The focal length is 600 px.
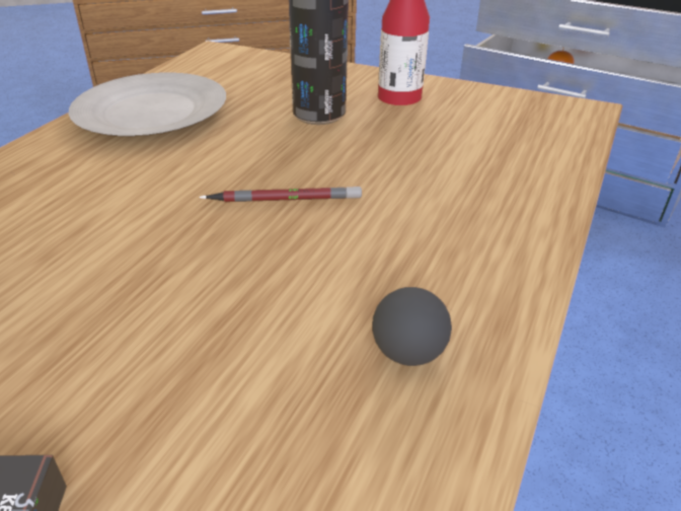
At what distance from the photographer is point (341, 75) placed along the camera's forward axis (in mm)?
561

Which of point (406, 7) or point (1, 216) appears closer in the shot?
point (1, 216)

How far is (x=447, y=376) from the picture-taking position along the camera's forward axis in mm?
333

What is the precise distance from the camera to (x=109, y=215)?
0.454 m

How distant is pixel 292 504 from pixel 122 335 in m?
0.150

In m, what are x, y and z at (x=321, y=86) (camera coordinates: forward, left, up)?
(0.557, 0.018, 0.155)

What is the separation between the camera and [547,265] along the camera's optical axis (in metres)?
0.414

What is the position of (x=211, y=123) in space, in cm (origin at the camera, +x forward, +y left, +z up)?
(58.7, 12.7, 13.0)

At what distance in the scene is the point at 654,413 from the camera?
3.932 feet

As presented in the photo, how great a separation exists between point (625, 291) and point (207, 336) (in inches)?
53.42

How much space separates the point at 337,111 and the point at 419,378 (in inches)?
12.77

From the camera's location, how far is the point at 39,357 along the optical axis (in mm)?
336

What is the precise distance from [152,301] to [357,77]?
0.406 metres

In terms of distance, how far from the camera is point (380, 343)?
32.4cm

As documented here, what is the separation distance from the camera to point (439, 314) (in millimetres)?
318
